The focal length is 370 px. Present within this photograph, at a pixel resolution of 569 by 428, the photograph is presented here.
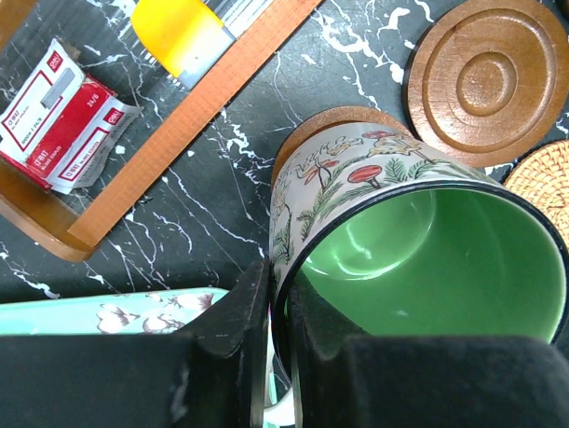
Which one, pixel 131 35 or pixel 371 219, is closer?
pixel 371 219

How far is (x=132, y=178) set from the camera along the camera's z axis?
0.234 metres

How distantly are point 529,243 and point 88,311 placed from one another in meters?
0.294

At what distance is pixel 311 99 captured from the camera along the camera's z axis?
0.814 ft

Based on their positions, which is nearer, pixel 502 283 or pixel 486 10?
pixel 502 283

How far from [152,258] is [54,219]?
7.1cm

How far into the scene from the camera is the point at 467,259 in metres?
0.163

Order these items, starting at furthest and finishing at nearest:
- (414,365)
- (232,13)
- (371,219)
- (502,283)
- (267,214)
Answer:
(267,214), (232,13), (371,219), (502,283), (414,365)

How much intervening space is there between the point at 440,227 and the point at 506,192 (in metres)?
0.072

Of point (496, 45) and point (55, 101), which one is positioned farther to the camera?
point (496, 45)

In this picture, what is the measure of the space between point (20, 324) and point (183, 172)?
183 mm

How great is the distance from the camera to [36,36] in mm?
229

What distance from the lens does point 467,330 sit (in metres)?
0.152

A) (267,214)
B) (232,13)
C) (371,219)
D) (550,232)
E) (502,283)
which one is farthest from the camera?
(267,214)

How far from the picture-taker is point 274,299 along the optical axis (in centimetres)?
11.8

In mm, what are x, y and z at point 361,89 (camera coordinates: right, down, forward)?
(52, -84, 248)

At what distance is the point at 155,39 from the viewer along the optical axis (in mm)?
210

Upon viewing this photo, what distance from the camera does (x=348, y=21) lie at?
0.771ft

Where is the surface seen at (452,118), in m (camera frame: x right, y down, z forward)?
(0.113, -0.064, 0.247)

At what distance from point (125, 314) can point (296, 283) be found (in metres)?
0.226

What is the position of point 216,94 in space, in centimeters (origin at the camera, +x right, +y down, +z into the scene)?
(-4.1, -7.2, 22.2)

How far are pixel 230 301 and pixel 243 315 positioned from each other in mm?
11

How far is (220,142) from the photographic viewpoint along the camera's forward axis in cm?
25.4
